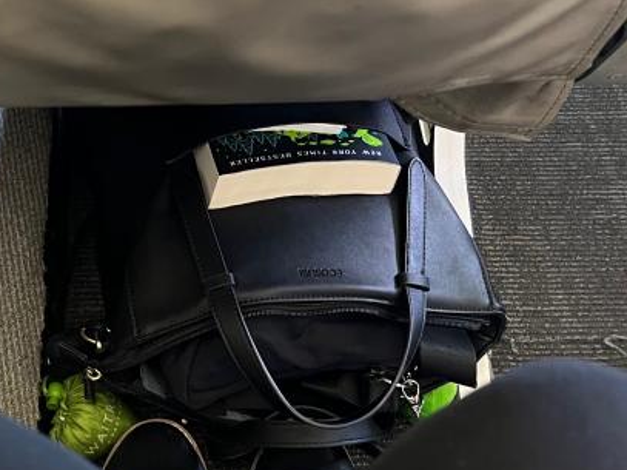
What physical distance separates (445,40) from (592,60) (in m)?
0.12

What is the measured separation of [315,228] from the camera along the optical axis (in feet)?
2.89

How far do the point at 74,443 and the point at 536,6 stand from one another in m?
0.61

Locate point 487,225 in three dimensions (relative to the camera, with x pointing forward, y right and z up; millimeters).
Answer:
(1230, 197, 9)

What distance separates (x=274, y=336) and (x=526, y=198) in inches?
19.7

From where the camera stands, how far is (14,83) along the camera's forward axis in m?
0.61

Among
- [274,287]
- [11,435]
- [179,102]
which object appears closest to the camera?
[11,435]

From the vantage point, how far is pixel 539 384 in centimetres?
58

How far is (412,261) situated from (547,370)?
0.30 meters

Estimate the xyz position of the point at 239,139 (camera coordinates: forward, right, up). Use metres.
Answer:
(0.89, -0.06, 0.08)

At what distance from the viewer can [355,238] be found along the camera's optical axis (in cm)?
89

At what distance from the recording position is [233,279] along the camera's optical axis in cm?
85

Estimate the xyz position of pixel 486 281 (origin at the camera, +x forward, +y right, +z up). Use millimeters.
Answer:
(971, 155, -43)

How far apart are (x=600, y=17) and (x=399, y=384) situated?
370 mm

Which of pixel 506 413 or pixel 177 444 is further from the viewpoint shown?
pixel 177 444

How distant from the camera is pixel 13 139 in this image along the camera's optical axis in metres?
1.02

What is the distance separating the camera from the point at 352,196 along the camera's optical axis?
91cm

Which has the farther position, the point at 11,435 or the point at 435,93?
the point at 435,93

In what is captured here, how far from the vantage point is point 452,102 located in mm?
734

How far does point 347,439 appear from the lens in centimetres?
95

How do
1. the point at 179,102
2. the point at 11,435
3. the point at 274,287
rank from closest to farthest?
1. the point at 11,435
2. the point at 179,102
3. the point at 274,287

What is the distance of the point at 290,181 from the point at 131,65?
311 mm

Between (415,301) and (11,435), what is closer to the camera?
(11,435)
